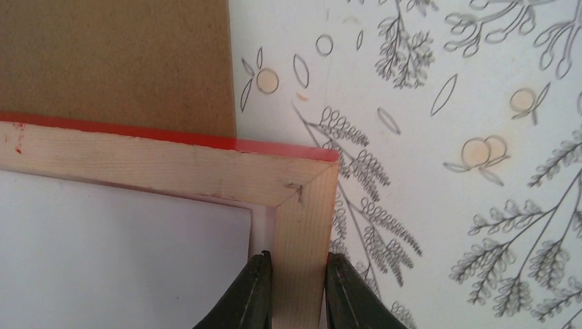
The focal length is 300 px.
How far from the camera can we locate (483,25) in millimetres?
90

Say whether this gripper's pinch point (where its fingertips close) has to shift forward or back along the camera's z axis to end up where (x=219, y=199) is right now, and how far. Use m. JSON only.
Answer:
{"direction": "forward", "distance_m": 0.019}

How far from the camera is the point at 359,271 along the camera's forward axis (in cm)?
11.1

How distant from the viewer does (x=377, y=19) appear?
95mm

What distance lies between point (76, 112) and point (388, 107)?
0.396 feet

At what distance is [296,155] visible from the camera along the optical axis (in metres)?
0.10

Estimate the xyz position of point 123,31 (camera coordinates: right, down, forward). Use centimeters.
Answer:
(-6.3, -4.9, 10.9)

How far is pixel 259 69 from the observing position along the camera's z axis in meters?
0.10

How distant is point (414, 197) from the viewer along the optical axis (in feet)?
0.34

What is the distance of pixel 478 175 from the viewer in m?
0.10

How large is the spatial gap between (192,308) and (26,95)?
0.11 m

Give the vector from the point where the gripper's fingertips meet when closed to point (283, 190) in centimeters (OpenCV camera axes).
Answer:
(-0.5, -2.5, 0.5)

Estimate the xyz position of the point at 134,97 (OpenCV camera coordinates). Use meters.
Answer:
(-0.061, -0.025, 0.113)

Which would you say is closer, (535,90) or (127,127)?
(535,90)

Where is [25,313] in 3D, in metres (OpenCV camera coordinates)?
(-0.122, 0.069, 0.135)

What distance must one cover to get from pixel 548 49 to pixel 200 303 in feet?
0.50

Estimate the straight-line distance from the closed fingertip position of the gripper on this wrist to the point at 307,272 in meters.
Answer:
0.007

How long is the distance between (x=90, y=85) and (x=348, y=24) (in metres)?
0.10

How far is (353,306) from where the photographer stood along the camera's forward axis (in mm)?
60

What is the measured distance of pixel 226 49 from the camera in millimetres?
104

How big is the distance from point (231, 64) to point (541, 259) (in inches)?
4.92

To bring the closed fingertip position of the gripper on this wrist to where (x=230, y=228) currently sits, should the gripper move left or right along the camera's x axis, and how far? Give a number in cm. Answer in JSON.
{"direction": "left", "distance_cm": 2.6}

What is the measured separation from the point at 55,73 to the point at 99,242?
0.07 m

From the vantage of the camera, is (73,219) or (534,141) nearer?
(534,141)

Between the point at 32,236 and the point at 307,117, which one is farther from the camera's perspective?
the point at 32,236
